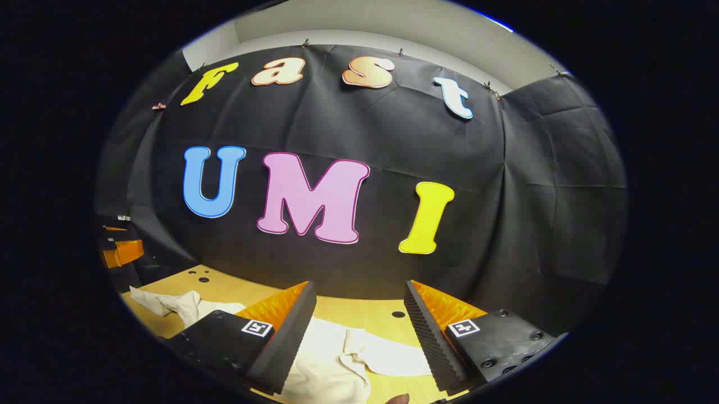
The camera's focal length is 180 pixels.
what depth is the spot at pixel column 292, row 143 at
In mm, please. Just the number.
557
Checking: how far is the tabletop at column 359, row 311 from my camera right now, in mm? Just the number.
607
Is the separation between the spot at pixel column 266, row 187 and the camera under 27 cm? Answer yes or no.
No.
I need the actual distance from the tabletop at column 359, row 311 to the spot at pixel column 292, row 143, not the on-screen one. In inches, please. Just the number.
29.9
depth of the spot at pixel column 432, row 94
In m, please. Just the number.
0.583
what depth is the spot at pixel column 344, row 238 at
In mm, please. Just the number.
623
